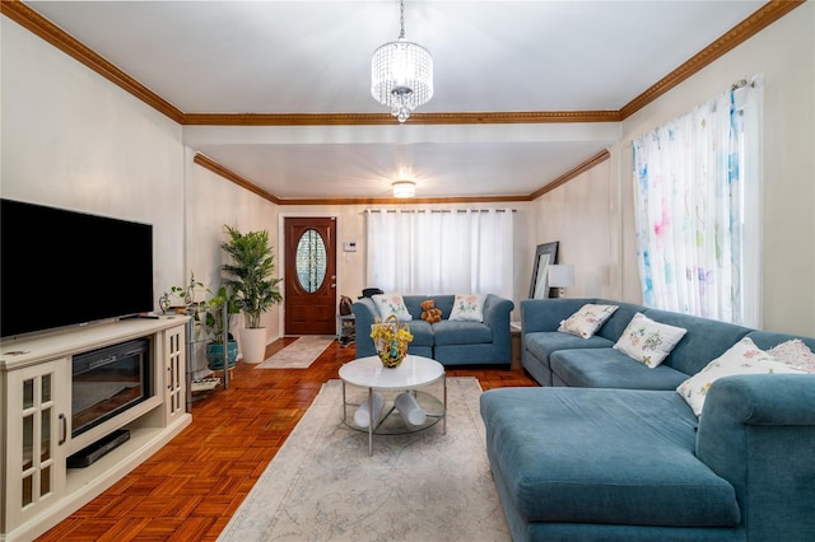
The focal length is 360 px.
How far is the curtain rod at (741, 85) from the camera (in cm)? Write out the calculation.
Edges: (730, 86), (755, 82)
Physical span ≈ 15.6 cm
Span in the image = √((755 - 730)² + (86 - 82)²) = 25 px
Depth = focal length × physical span / span in the image = 360 × 15.6 / 25 = 224.6 cm
